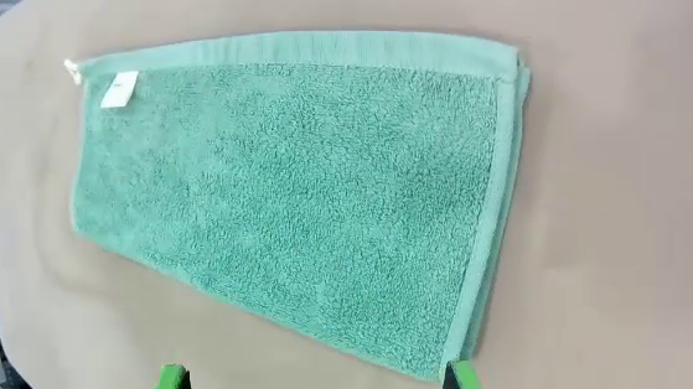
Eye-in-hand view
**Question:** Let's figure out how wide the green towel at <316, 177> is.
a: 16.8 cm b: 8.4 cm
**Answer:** a

